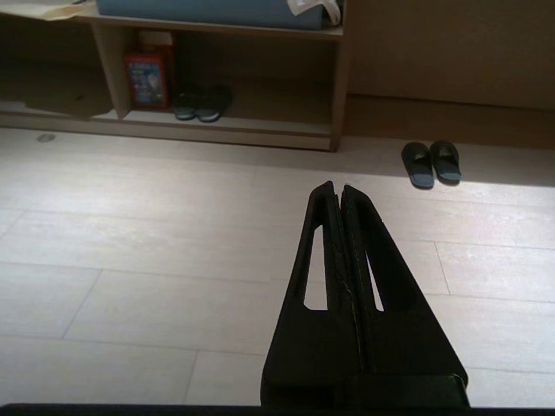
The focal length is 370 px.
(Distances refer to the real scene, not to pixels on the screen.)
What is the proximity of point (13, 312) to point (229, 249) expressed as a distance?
0.505 m

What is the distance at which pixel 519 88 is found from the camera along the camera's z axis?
1.659 meters

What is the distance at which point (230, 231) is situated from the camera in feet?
3.581

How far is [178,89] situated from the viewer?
1570mm

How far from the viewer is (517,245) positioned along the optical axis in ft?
3.428

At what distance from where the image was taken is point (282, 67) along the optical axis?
5.641ft

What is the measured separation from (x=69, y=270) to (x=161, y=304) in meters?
0.271

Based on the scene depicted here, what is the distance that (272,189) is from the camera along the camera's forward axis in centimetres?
123.7

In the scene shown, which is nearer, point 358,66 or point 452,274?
point 452,274

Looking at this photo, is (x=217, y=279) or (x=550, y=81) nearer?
(x=217, y=279)

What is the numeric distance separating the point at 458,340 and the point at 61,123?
1520mm

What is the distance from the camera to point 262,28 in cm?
117.5

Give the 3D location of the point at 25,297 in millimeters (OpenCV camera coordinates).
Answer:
(-590, 210, 924)

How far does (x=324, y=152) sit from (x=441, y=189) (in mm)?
446

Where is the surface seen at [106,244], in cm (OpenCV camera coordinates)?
(-46.1, 9.8, 105.2)

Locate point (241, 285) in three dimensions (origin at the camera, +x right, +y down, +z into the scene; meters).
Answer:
(-0.087, 0.193, 0.949)

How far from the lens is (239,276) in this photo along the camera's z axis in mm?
968

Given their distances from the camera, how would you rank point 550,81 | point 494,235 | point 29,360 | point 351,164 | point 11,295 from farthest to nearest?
point 550,81 > point 351,164 > point 494,235 > point 11,295 > point 29,360

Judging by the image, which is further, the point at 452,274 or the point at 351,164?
the point at 351,164

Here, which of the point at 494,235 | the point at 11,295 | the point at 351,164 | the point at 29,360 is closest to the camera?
the point at 29,360

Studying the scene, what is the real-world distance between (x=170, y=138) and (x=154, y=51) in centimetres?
33.6

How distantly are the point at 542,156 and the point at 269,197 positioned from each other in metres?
1.121

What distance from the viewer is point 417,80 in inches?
67.20
